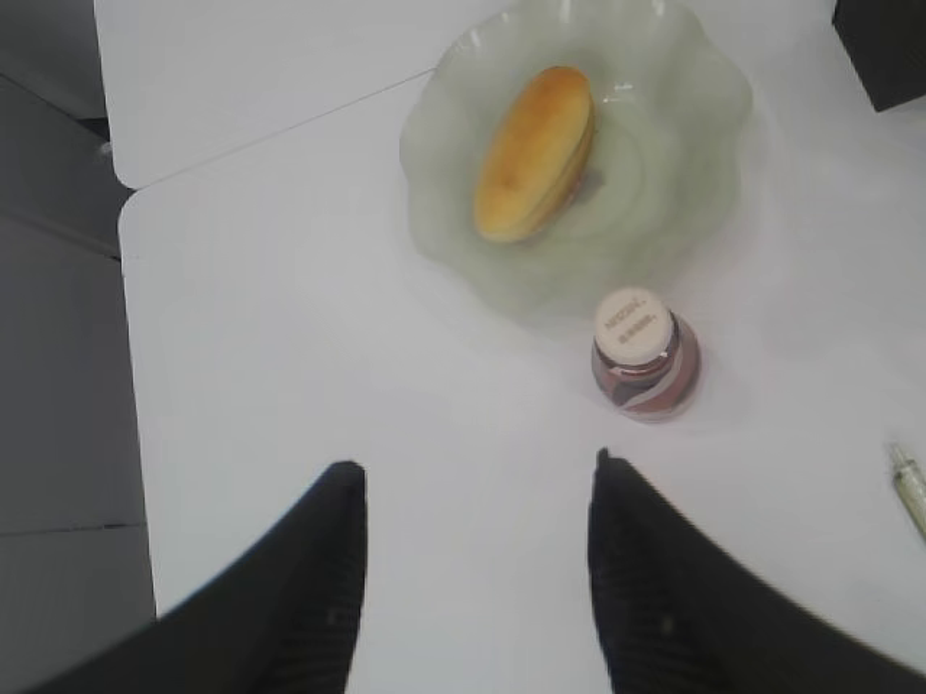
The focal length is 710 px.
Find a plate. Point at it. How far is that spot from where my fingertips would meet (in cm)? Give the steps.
Where the fingertips would meet: at (477, 510), depth ≈ 12.0 cm
Plate: at (436, 161), depth ≈ 48.2 cm
Ahead = object depth − fingertip depth = 48.2 − 12.0 = 36.2 cm
Right of the fingertips ≈ -2.1 cm
Down from the fingertips ≈ -14.2 cm
Total distance = √(ahead² + right² + down²) = √(36.2² + (-2.1)² + (-14.2)²) = 38.9 cm
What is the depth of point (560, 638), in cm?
43.4
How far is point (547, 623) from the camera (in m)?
0.438
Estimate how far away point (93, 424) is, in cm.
105.7
